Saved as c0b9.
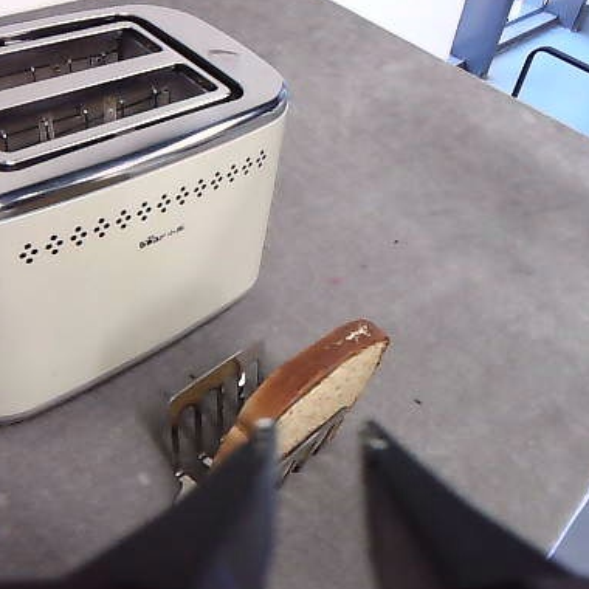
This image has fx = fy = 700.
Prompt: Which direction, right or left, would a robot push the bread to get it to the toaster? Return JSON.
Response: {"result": "left"}

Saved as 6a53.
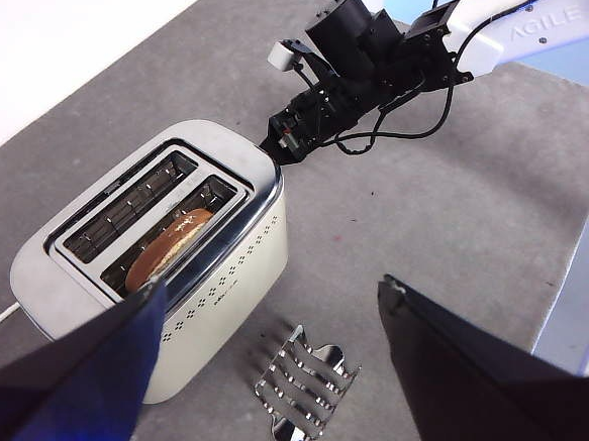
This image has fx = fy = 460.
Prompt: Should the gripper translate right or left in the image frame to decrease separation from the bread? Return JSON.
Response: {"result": "left"}

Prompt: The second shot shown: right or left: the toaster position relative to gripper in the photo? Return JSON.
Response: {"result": "left"}

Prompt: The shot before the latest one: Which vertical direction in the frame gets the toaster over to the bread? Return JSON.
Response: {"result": "down"}

